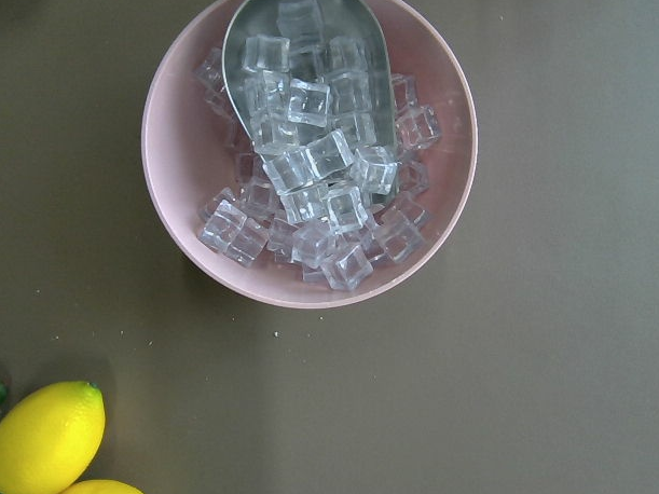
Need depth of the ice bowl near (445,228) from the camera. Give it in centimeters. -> 29.7
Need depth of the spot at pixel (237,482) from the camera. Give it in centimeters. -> 39.1
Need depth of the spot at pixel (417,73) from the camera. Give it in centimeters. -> 33.0
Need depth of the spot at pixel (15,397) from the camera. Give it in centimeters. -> 39.0
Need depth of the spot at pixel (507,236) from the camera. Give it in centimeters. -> 39.1
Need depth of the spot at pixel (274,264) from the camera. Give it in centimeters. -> 35.1
